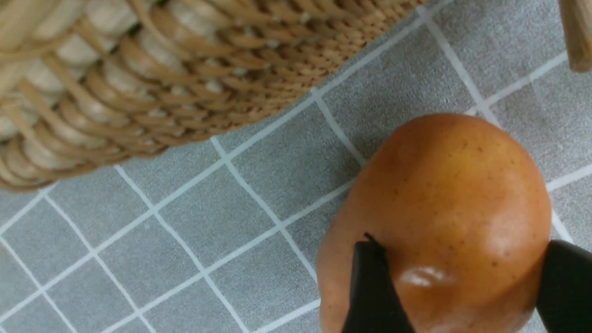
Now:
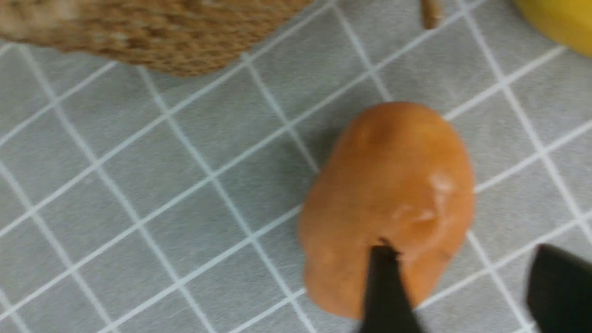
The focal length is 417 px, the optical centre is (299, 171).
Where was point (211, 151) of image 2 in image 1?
[277, 200]
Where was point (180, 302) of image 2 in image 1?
out of view
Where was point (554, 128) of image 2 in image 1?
out of view
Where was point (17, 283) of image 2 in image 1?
[88, 321]
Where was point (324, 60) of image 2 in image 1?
[418, 93]
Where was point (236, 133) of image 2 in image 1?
[306, 180]
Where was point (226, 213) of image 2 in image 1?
[297, 267]
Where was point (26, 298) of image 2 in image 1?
out of view
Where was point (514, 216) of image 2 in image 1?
out of view
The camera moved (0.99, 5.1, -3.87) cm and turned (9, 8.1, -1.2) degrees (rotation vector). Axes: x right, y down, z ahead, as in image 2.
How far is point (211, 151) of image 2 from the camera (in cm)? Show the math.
In image 1: (277, 200)
Lens distortion: small
Without the rotation = (277, 200) rotated by (-9, -8.1, 1.2) degrees = (214, 267)
Shift in y = 267 - 151 = 116 px
Pixels from centre = 267 - 171 = 96 px
Depth = (focal length × move down - pixels from centre × move ahead) / shift = (417 × 5.1 - 96 × (-3.87)) / 116 = (2126.7 - (-371.52)) / 116 = 2498.22 / 116 = 21.5 cm
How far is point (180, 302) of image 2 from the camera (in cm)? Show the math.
In image 1: out of view, so can't triangulate
Estimated depth ≈ 22.7 cm
